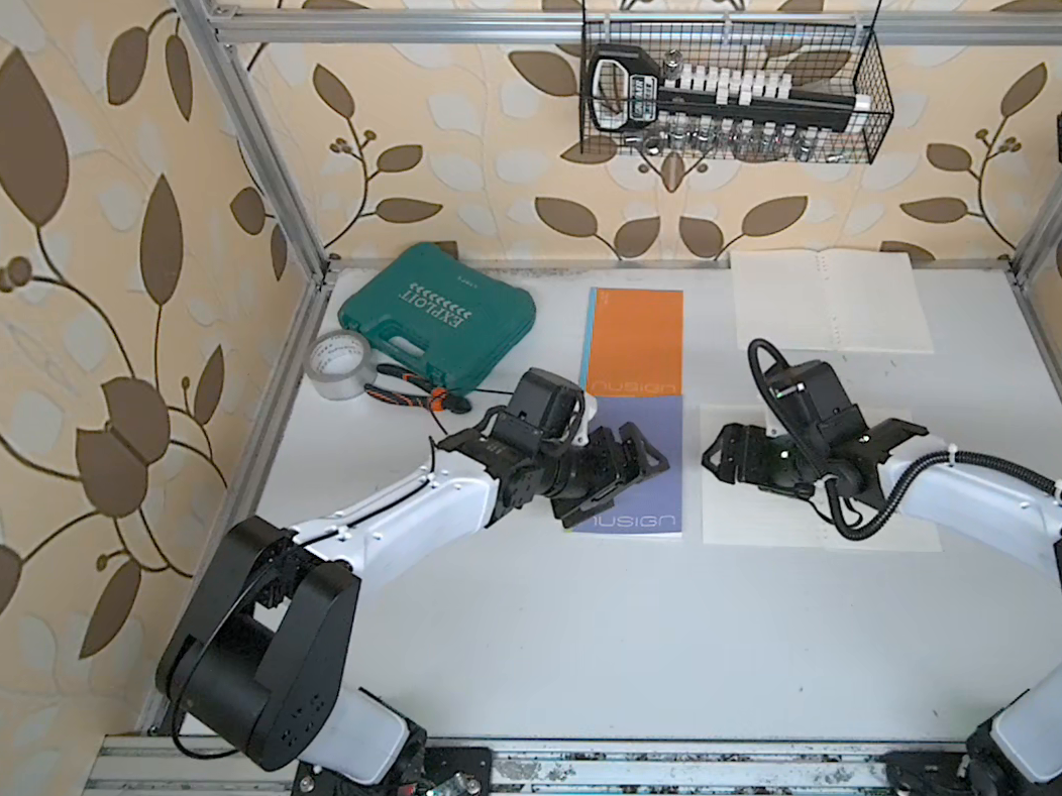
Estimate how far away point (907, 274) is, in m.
1.22
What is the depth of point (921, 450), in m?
0.64
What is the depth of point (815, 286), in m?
1.20
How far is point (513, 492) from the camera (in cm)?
64.8
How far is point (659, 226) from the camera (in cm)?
121.5
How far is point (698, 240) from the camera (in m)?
1.24
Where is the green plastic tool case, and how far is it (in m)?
(425, 312), 1.106 m
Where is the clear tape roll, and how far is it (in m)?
(341, 363), 1.103 m
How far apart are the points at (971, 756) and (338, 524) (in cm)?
59.7
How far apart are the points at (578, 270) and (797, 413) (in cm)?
58.1
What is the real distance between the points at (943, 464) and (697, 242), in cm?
70.0
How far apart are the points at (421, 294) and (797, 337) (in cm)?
57.3
